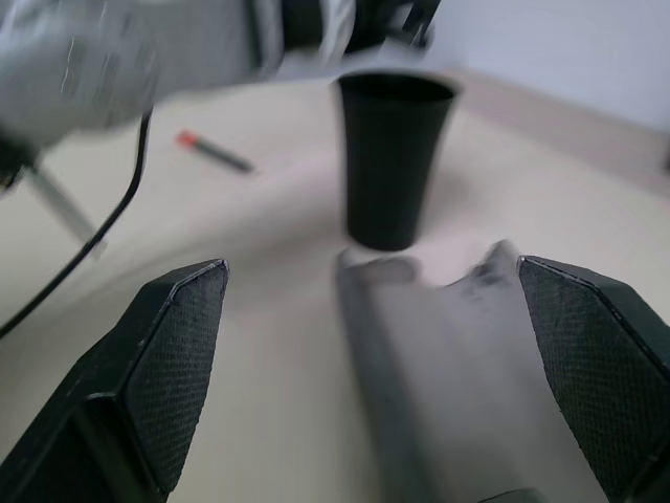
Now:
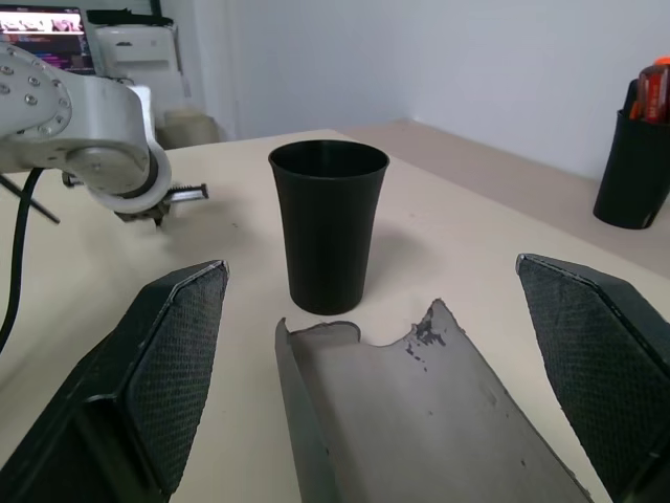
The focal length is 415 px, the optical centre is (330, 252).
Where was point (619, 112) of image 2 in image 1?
out of view
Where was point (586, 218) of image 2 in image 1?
[654, 171]
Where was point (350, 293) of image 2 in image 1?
[408, 230]
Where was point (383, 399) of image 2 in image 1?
[445, 336]
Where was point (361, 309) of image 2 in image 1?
[418, 248]
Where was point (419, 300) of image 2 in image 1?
[478, 241]
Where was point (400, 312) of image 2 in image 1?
[458, 253]
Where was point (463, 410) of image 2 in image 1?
[528, 351]
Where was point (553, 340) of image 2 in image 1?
on the gripper
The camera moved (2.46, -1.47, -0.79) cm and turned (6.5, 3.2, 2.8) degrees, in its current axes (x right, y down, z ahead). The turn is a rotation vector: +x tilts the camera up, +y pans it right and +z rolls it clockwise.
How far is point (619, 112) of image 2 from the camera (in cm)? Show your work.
Same point in image 1: out of view, so can't triangulate
Depth ≈ 43.4 cm
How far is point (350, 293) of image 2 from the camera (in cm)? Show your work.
Same point in image 1: (408, 230)
Lens distortion: small
With the camera's turn undone = (408, 230) rotated by (-6.5, -3.2, -2.8) degrees = (384, 274)
Disparity in x = 384 − 350 = 34 px
Pixels from centre = 384 − 330 = 54 px
Depth = (focal length × move right − pixels from centre × move ahead) ÷ disparity = (415 × 2.46 − 54 × (-0.79)) ÷ 34 = (1020.9 − (-42.66)) ÷ 34 = 1063.56 ÷ 34 = 31.3 cm
